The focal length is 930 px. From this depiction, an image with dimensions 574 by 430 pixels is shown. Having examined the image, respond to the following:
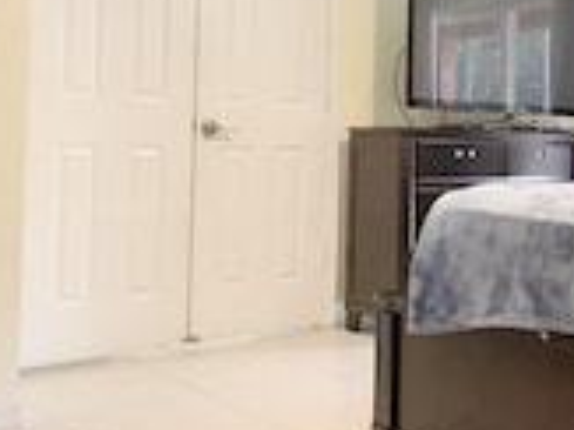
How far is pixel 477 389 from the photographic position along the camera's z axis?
2.15 meters

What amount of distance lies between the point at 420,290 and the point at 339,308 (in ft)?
6.95

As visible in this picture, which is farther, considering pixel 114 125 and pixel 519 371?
pixel 114 125

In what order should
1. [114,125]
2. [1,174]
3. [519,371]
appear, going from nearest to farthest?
[519,371]
[1,174]
[114,125]

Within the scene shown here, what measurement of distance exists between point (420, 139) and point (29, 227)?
1.47m

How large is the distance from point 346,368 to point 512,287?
163cm

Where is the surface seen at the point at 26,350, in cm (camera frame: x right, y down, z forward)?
(-84, 46, 374)

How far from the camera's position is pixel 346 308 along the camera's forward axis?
4346 millimetres

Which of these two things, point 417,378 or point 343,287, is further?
point 343,287

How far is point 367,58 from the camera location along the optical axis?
172 inches

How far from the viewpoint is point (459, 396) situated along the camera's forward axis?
2.20 metres

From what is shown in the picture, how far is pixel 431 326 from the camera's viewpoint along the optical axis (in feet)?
7.31

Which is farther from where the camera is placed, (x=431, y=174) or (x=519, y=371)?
(x=431, y=174)

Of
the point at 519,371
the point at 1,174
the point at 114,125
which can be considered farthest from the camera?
the point at 114,125

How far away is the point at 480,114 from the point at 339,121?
2.19ft

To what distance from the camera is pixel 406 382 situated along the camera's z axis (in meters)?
2.39

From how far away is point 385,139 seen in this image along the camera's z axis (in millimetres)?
4067

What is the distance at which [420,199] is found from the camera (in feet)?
13.0

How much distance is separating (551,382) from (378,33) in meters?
2.74

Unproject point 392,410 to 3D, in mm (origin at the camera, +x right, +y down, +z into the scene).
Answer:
(280, 491, 2418)

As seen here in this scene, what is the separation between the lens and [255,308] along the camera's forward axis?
4156mm

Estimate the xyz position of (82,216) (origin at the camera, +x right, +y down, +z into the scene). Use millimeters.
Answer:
(-689, -8, 3810)

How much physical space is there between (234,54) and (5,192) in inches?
51.1
